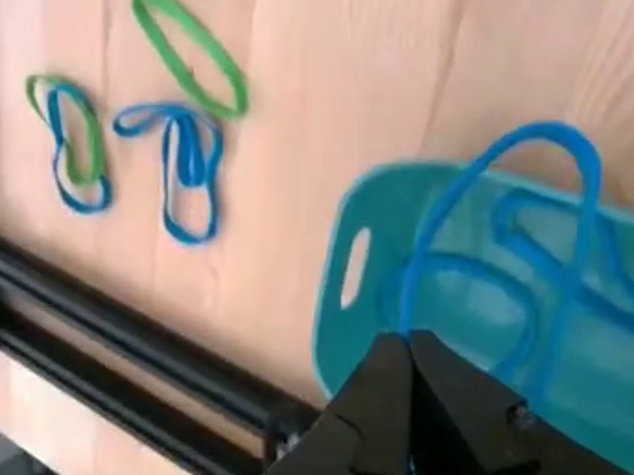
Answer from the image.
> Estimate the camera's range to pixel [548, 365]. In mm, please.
234 mm.
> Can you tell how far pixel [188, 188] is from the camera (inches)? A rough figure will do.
12 in.
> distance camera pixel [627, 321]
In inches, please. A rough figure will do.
8 in.
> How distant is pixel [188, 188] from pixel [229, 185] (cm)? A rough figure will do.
3 cm.
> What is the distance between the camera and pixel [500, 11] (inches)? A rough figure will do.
8 in.
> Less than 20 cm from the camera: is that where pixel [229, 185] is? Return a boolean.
False
